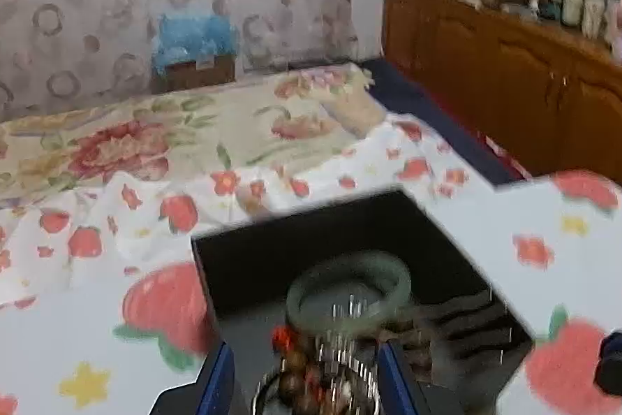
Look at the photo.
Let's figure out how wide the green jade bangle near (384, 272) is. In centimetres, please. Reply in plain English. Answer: Somewhere near 7.1 cm.
